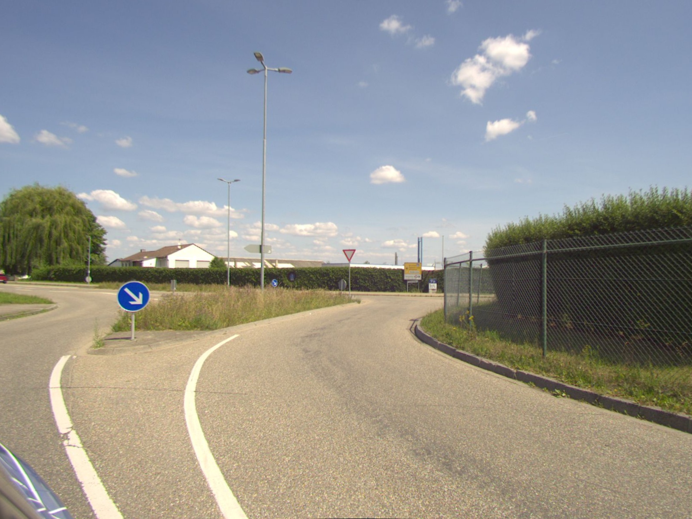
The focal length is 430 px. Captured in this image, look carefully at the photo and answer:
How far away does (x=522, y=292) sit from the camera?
11.2 m

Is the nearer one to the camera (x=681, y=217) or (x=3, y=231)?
(x=681, y=217)

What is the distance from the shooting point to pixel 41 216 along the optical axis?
75062mm

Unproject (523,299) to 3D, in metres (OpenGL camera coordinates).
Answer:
(4.63, -1.01, -11.02)

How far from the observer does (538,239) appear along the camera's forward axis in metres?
9.61

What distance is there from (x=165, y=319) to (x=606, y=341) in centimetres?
1004

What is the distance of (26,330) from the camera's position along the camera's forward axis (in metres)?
13.1

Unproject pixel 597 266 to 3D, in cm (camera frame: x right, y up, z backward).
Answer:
(491, -13, -822)

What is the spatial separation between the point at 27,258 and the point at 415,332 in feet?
264

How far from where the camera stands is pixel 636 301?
7.50 metres

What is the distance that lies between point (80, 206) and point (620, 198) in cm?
9008

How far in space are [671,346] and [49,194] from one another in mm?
89855

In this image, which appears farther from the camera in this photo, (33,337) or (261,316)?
(261,316)

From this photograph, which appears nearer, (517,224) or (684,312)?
(684,312)

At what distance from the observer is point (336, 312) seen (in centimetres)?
1811

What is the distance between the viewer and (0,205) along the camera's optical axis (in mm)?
73137

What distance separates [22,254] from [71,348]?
79061mm

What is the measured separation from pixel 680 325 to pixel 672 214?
1.77m

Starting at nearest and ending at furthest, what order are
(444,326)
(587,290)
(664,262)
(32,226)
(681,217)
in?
(681,217)
(664,262)
(587,290)
(444,326)
(32,226)

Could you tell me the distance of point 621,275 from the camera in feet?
25.1

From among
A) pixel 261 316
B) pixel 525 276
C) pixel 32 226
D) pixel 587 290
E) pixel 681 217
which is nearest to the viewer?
pixel 681 217

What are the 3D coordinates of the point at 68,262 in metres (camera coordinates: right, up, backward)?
(-45.38, -0.41, -72.78)

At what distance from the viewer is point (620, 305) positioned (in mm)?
7811
